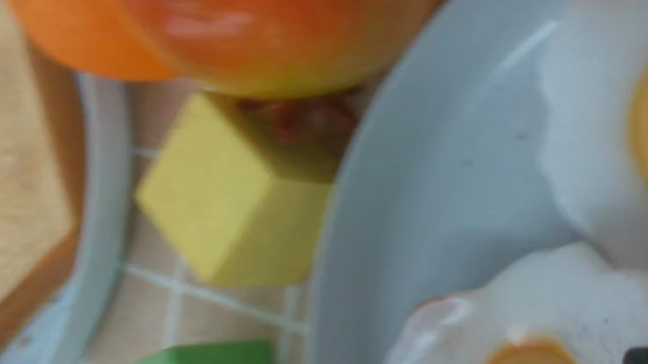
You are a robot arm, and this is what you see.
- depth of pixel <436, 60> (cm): 17
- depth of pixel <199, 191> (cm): 20
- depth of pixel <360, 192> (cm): 18
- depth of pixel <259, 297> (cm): 23
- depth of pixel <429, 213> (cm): 18
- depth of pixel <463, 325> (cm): 16
